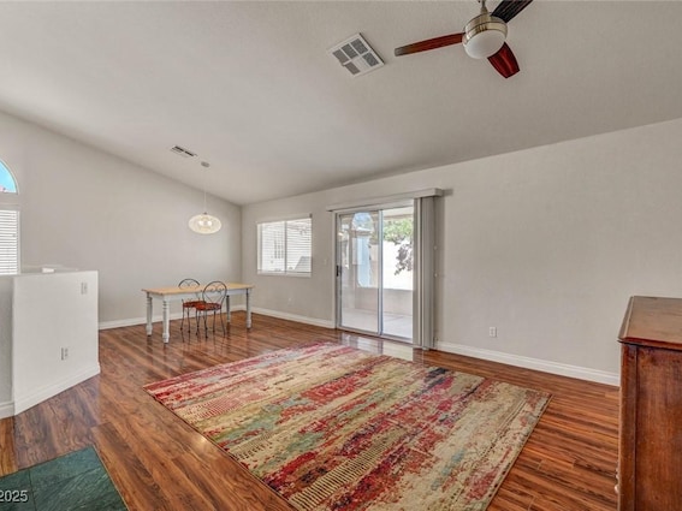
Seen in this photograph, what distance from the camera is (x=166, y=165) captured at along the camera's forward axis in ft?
20.2

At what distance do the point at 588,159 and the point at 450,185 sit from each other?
1.52 metres

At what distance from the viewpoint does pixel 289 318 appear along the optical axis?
6882 millimetres

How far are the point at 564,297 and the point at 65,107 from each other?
6.81 m

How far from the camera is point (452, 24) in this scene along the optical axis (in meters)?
2.32

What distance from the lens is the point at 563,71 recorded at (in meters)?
2.59

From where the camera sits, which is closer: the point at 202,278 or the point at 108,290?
the point at 108,290

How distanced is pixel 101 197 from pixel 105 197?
0.18 feet

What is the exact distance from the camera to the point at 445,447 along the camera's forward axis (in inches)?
88.4

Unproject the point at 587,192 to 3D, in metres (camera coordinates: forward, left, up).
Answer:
(3.37, -2.57, 0.65)

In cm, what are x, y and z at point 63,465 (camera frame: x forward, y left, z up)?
(210, 176, -134)

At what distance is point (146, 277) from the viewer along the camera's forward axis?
646 cm

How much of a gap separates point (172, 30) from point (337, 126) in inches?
71.2

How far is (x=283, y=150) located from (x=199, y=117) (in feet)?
3.78

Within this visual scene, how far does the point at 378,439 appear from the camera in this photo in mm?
2356

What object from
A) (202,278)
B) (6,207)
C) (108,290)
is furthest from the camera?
(202,278)

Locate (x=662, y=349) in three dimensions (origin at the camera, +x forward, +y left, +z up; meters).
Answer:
(1.00, -0.99, -0.29)

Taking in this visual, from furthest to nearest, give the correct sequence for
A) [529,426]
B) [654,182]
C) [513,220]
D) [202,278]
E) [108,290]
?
[202,278] > [108,290] > [513,220] > [654,182] > [529,426]

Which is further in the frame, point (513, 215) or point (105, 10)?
point (513, 215)

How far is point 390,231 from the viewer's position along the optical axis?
5244 mm

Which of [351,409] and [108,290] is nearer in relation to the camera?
[351,409]

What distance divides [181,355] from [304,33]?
403cm

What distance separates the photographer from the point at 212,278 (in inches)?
296
